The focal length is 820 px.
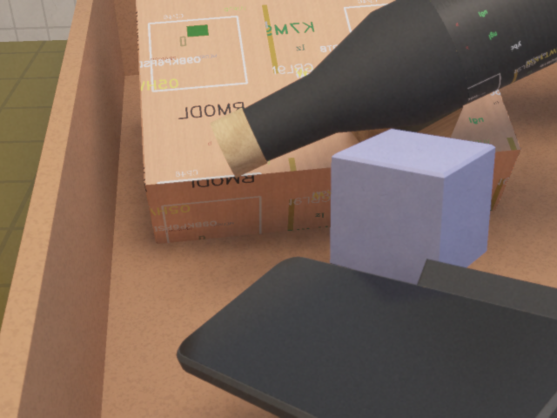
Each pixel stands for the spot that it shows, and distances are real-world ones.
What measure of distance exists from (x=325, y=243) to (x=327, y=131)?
4.34 inches

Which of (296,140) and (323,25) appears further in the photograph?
(323,25)

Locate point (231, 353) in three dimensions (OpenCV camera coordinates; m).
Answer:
(-0.017, 0.052, 0.296)

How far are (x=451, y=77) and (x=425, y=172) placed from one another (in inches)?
3.54

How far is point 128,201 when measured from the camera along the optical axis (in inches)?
21.05

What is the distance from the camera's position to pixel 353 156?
321 mm

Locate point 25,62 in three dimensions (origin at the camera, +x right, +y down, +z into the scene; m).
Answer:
(-0.229, -0.133, 0.740)

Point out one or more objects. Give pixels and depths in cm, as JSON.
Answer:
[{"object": "cube", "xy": [410, 203], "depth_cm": 30.9}, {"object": "phone", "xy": [387, 350], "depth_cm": 26.6}, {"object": "bottle", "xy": [415, 69], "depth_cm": 37.2}]

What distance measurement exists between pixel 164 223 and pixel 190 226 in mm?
16

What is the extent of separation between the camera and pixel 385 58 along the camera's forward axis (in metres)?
0.37

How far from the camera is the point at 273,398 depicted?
0.27 meters

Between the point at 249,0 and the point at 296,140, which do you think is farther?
the point at 249,0

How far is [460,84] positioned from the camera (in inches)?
14.92

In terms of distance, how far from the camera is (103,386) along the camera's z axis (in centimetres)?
39.7

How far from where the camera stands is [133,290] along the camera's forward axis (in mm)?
458

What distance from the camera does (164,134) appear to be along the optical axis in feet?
1.52

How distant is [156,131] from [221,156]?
42mm

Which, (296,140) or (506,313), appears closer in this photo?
(506,313)
